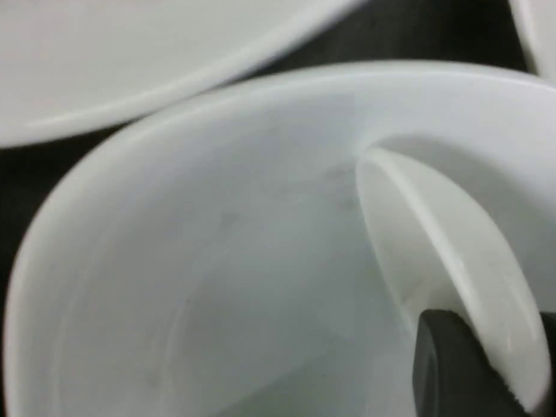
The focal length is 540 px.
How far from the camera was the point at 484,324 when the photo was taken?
9.2 centimetres

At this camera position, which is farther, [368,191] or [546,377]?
[368,191]

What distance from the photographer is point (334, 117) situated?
0.336 ft

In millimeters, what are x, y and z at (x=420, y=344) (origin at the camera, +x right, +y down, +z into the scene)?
(32, 31, 120)

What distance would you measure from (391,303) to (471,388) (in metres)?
0.052

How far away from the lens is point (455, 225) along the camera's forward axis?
101 millimetres

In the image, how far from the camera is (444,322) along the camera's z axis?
107 mm

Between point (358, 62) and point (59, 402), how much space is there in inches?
3.84

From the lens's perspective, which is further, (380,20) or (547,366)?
(380,20)

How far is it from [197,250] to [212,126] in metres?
0.036

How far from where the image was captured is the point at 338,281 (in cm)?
13.5

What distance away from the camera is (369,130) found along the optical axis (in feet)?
0.350

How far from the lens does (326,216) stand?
128 mm

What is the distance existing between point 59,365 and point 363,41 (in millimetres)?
95

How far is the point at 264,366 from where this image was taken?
0.137 m

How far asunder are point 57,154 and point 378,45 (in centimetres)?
7.7

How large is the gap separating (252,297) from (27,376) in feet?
0.170

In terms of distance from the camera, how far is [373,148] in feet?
0.363

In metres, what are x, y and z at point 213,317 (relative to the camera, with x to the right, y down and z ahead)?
(-0.016, 0.027, 0.132)

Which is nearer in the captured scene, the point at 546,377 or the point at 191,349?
the point at 546,377

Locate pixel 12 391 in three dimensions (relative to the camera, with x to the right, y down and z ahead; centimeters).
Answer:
(-4.9, 3.4, 10.0)
